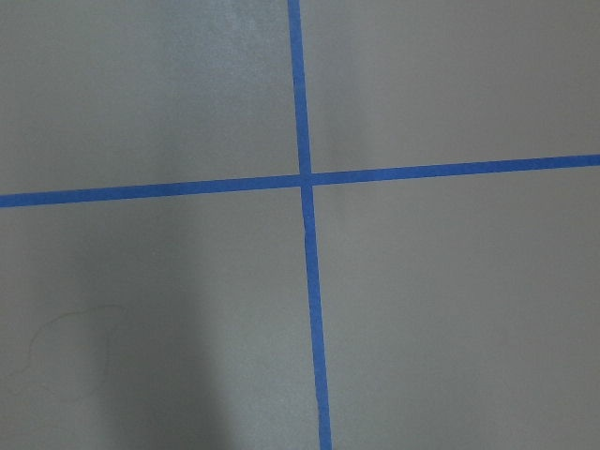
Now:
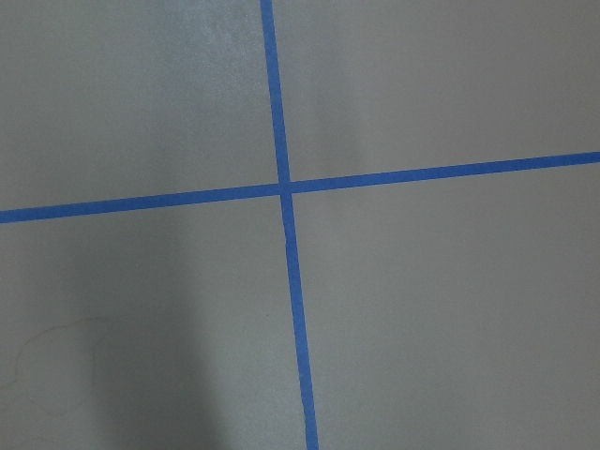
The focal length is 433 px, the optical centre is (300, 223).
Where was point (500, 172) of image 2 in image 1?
[524, 170]
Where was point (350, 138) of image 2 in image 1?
[373, 130]
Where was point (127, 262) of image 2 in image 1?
[143, 249]
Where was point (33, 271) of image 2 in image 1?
[48, 256]
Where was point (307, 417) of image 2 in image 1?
[320, 412]
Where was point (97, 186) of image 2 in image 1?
[115, 171]
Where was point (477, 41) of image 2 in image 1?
[506, 36]
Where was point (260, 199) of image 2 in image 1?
[280, 190]
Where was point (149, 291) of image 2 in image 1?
[165, 279]
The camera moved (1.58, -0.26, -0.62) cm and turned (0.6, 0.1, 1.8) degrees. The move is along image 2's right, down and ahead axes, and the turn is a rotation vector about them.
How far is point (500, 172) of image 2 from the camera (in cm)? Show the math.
Match in image 1: (524, 170)
Lens distortion: small
Without the rotation = (524, 170) rotated by (-0.6, -0.1, -1.8) degrees = (521, 168)
Disparity in x = 521 - 500 = 21 px
Pixels from centre = 521 - 300 = 221 px
Depth = (focal length * move right - pixels from centre * move ahead) / disparity = (433 * 1.58 - 221 * (-0.62)) / 21 = (684.14 - (-137.02)) / 21 = 821.16 / 21 = 39.1 cm
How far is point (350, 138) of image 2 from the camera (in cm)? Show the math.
Match in image 1: (373, 130)
Lens distortion: small
Without the rotation = (373, 130) rotated by (-0.6, -0.1, -1.8) degrees = (369, 133)
Disparity in x = 369 - 350 = 19 px
Pixels from centre = 369 - 300 = 69 px
Depth = (focal length * move right - pixels from centre * move ahead) / disparity = (433 * 1.58 - 69 * (-0.62)) / 19 = (684.14 - (-42.78)) / 19 = 726.92 / 19 = 38.3 cm
